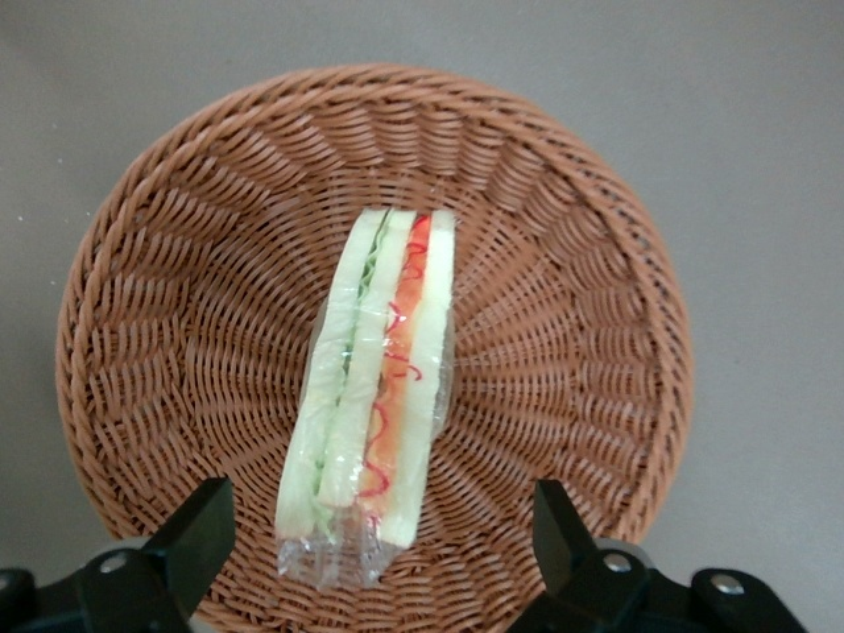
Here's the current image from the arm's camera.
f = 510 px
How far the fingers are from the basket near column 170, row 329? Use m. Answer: My estimate: 0.170 metres.
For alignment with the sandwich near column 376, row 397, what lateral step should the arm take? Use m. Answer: Estimate: 0.006 metres to the left.
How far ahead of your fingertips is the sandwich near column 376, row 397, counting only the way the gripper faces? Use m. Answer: 0.028 metres forward.
